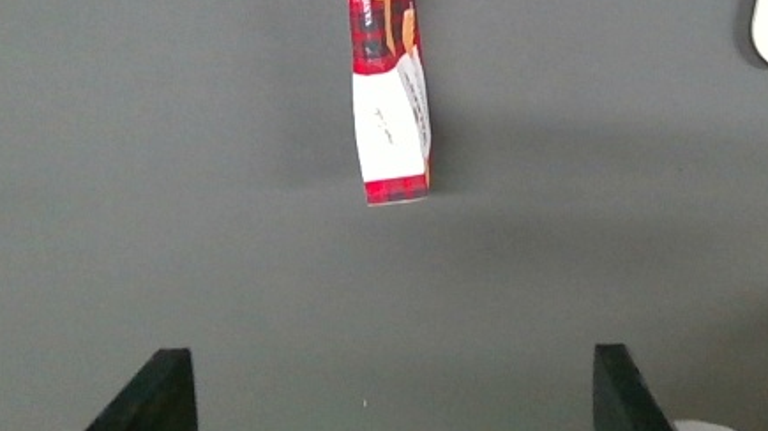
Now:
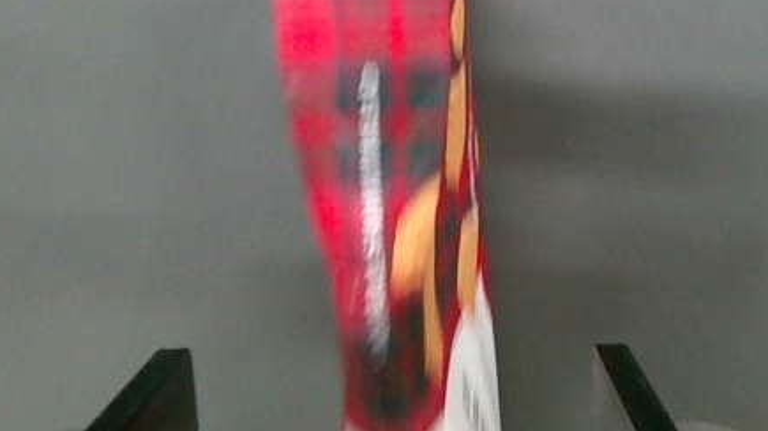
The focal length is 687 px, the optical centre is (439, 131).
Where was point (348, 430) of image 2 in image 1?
[353, 58]
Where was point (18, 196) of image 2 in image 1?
[173, 7]
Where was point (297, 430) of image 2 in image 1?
[320, 134]
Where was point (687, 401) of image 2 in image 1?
[524, 111]
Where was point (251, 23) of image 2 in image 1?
out of view
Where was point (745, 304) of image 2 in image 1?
[549, 55]
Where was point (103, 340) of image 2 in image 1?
[216, 86]
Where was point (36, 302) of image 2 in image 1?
[181, 66]
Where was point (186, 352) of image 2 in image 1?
on the gripper
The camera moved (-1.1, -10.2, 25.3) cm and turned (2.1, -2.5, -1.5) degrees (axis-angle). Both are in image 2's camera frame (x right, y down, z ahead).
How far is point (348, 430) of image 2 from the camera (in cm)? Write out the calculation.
In image 1: (353, 58)
Lens distortion: small
Corrected for the turn = (353, 58) rotated by (-2.1, 2.5, 1.5) degrees = (385, 82)
Parallax in y = 82 - 430 = -348 px
Pixels from centre = 82 - 131 = -49 px
Depth = (focal length * move down - pixels from centre * move ahead) / parallax = (687 * (-10.2) - (-49) * 25.3) / (-348) = (-7007.4 - (-1239.7)) / (-348) = -5767.7 / (-348) = 16.6 cm
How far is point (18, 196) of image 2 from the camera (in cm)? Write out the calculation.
In image 1: (173, 7)
Lens distortion: small
Corrected for the turn = (173, 7) rotated by (-2.1, 2.5, 1.5) degrees = (211, 28)
Parallax in x = 211 - 18 = 193 px
Pixels from centre = 211 - 439 = -228 px
Depth = (focal length * move right - pixels from centre * move ahead) / parallax = (687 * (-1.1) - (-228) * 25.3) / 193 = (-755.7 - (-5768.4)) / 193 = 5012.7 / 193 = 26.0 cm
